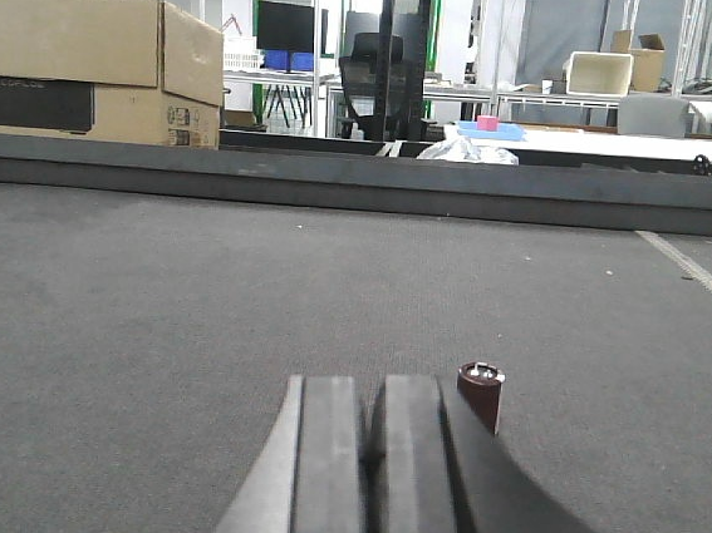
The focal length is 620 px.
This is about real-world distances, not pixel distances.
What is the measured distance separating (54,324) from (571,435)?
41.4 cm

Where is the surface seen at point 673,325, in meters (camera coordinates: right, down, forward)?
(0.296, 0.055, 0.584)

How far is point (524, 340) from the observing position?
53.9 cm

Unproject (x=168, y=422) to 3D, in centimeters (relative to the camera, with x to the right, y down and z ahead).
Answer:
(-11.7, 9.8, 40.0)

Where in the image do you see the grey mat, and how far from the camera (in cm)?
(156,324), 53.8 cm

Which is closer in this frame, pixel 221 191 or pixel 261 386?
pixel 261 386

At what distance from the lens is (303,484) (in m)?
0.086

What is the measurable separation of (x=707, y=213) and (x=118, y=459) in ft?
2.765

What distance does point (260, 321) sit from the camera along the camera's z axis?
0.554 m

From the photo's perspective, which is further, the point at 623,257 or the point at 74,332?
the point at 623,257

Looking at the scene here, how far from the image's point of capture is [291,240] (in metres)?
0.791

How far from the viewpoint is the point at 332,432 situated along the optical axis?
9.5 centimetres

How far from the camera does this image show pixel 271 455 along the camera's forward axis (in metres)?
0.094

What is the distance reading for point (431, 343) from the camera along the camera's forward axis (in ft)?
1.729

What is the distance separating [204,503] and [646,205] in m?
0.775

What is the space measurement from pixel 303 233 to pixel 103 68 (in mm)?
423

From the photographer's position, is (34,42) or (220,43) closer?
(34,42)

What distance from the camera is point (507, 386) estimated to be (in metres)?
0.464
